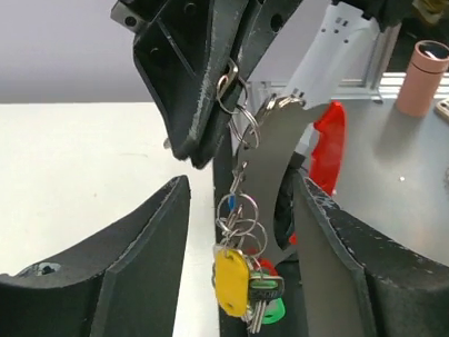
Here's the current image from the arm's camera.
Measure the width of the pink tumbler from the image.
1: 2.3 centimeters
2: 6.2 centimeters
3: 1.4 centimeters
4: 3.8 centimeters
Answer: 2
What would the pink tumbler measure tip to tip?
1: 6.7 centimeters
2: 14.0 centimeters
Answer: 2
What's the range from the camera to the pink tumbler?
1: 75.2 centimeters
2: 163.5 centimeters
3: 773.3 centimeters
4: 355.5 centimeters
Answer: 1
